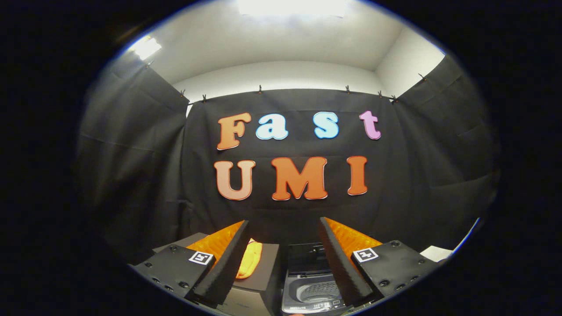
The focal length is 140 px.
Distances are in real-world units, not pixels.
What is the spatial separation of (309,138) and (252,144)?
0.406 m

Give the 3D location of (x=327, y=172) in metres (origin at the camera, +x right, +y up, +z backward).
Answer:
(0.293, -0.094, -0.936)

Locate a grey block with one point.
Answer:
(263,268)

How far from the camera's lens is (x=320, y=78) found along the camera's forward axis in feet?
5.190

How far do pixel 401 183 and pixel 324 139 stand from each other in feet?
2.803

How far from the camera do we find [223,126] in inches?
39.58

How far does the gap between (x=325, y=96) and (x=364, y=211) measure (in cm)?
113.4

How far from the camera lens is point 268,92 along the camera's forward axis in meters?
1.098

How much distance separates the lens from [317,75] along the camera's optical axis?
1.595 meters

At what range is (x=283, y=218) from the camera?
2.866 feet

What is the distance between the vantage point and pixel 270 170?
3.065 ft

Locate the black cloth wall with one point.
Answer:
(438, 176)

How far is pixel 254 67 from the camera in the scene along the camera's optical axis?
1.630 metres

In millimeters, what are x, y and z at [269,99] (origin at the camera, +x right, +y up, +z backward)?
(-127, 586, -1080)

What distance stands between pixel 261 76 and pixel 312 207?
1883 mm

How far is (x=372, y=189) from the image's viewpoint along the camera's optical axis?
2.994 feet

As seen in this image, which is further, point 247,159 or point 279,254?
point 247,159

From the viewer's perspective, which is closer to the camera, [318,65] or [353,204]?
[353,204]
